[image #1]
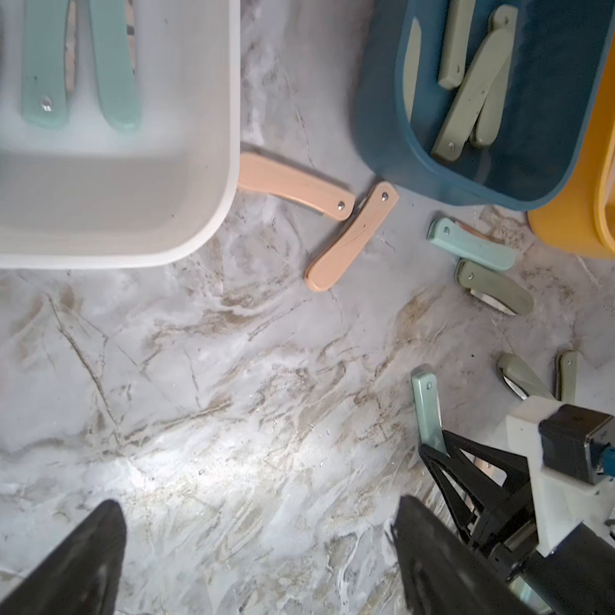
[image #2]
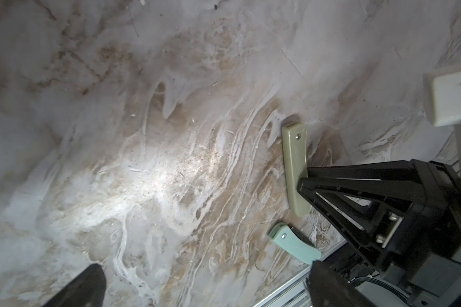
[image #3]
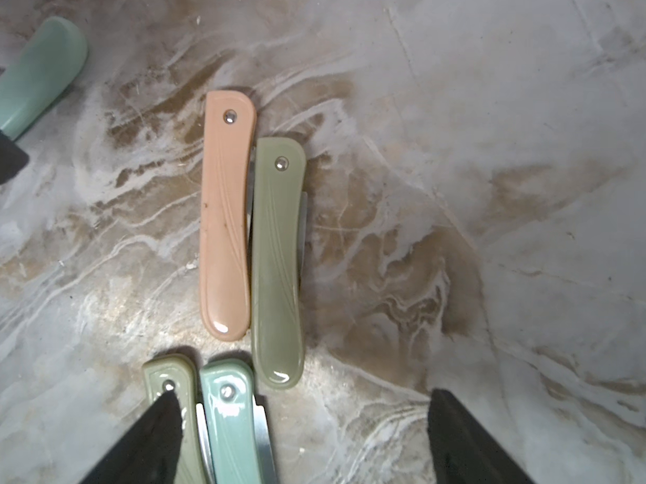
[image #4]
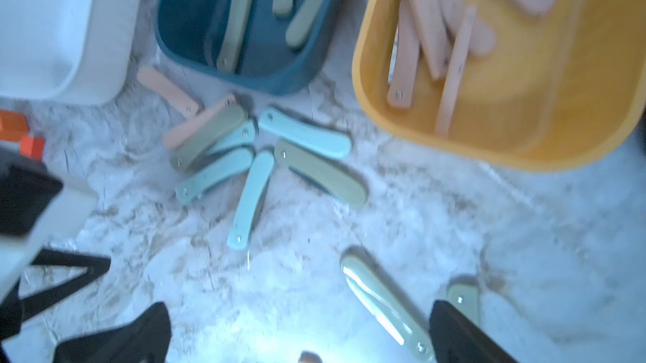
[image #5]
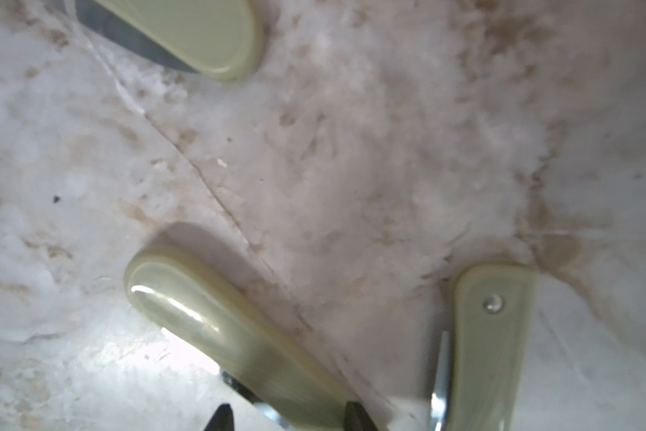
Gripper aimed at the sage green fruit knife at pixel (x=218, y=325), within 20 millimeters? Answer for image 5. nope
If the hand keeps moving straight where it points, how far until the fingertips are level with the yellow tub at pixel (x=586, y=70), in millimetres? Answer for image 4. 135
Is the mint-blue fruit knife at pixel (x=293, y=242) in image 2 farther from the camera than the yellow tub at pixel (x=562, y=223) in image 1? nope
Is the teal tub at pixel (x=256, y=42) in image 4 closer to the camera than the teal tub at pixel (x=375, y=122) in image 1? nope
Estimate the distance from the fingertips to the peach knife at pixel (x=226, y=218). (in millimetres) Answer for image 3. 80
